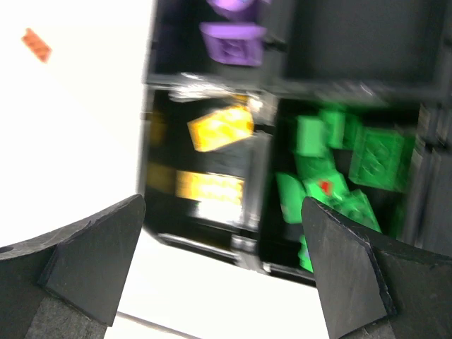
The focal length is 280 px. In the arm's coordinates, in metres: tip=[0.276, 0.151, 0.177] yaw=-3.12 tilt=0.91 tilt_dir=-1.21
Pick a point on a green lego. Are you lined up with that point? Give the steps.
Green lego: at (292, 193)
Going straight down, the gripper lands at: (266, 187)
Offset right in the picture ≈ 0.012 m
Offset up in the picture ≈ -0.010 m
Picture right, in the arm's axes = (cos(yaw), sin(yaw)) = (cos(-3.12), sin(-3.12)) = (-1.000, -0.022)
Picture up, in the arm's axes = (-sin(yaw), cos(yaw)) = (0.022, -1.000)
Move = offset right · picture right + offset up · picture up = 0.012 · (-1.000, -0.022) + (-0.010) · (0.022, -1.000) = (-0.012, 0.010) m
Goal = tip + move = (0.276, 0.151) + (-0.012, 0.010) = (0.264, 0.161) m
Length of the move = √((-0.012)² + 0.010²) = 0.016 m
Lined up (within 0.02 m)? 0.016 < 0.02, so yes
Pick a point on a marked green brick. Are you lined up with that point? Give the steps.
Marked green brick: at (309, 166)
Going straight down, the gripper lands at: (266, 187)
Offset right in the picture ≈ 0.025 m
Offset up in the picture ≈ 0.015 m
Picture right, in the arm's axes = (cos(yaw), sin(yaw)) = (cos(-3.12), sin(-3.12)) = (-1.000, -0.022)
Picture up, in the arm's axes = (-sin(yaw), cos(yaw)) = (0.022, -1.000)
Move = offset right · picture right + offset up · picture up = 0.025 · (-1.000, -0.022) + 0.015 · (0.022, -1.000) = (-0.025, -0.016) m
Goal = tip + move = (0.276, 0.151) + (-0.025, -0.016) = (0.251, 0.135) m
Length of the move = √((-0.025)² + (-0.016)²) = 0.030 m
Lined up (within 0.02 m)? 0.030 ≥ 0.02, so no
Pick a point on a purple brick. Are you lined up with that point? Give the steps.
Purple brick: at (234, 44)
Going straight down, the gripper lands at: (266, 187)
Offset right in the picture ≈ -0.042 m
Offset up in the picture ≈ 0.135 m
Picture right, in the arm's axes = (cos(yaw), sin(yaw)) = (cos(-3.12), sin(-3.12)) = (-1.000, -0.022)
Picture up, in the arm's axes = (-sin(yaw), cos(yaw)) = (0.022, -1.000)
Move = offset right · picture right + offset up · picture up = -0.042 · (-1.000, -0.022) + 0.135 · (0.022, -1.000) = (0.045, -0.134) m
Goal = tip + move = (0.276, 0.151) + (0.045, -0.134) = (0.321, 0.017) m
Length of the move = √(0.045² + (-0.134)²) = 0.141 m
Lined up (within 0.02 m)? 0.141 ≥ 0.02, so no
